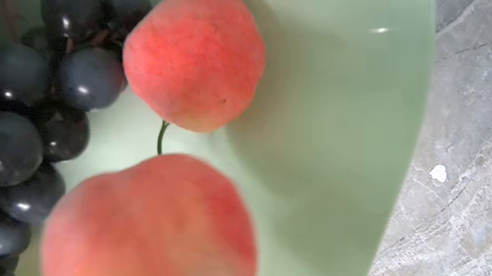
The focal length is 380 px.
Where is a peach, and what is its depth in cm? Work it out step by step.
Pixel: (193, 58)
Opposite edges: (151, 108), (249, 9)
Span in pixels = sqrt((249 - 151)^2 + (108 - 9)^2) = 139 px
Actual span: about 3.8 cm
Depth = focal length * actual span / span in pixels = 380 * 3.8 / 139 = 10.4 cm
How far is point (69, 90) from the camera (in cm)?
10.9
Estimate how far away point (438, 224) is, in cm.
18.1
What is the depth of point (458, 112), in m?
0.171
